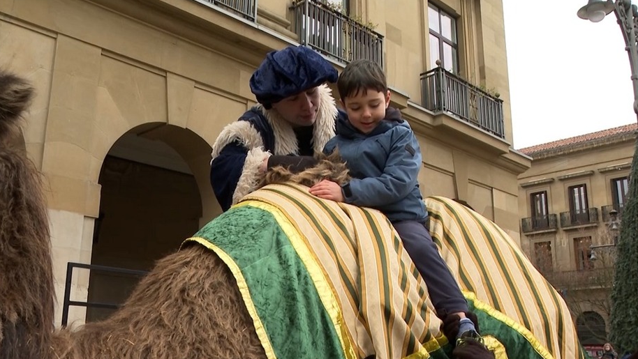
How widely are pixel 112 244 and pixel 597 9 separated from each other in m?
8.91

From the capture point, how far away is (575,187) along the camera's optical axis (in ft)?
145

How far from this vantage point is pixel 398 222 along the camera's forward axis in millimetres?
3034

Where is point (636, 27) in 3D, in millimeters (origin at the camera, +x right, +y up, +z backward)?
(5216, 2497, -11028)

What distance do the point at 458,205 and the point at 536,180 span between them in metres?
44.9

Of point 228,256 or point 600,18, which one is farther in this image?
point 600,18

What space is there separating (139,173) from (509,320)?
9.99m

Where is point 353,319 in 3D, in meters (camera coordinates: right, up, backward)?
(0.12, -0.51, -2.41)

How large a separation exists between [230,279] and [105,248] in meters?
10.1

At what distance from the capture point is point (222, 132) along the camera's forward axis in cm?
334

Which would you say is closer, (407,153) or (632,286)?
(407,153)

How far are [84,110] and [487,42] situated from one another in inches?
439

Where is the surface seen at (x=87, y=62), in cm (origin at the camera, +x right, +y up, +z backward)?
(-274, 139, -784)

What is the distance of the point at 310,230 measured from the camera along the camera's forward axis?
2.54 metres

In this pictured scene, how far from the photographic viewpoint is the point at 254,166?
3.01m

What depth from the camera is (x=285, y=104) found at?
10.6 feet

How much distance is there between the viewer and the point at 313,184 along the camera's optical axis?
2.90 m

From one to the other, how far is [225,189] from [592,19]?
29.6 feet

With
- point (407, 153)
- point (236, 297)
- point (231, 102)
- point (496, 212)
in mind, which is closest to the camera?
point (236, 297)

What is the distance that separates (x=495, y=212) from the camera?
15031 millimetres

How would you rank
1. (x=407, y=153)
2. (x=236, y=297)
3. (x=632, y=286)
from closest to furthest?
(x=236, y=297) → (x=407, y=153) → (x=632, y=286)

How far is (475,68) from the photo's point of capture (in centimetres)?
1573

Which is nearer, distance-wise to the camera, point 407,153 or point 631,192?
point 407,153
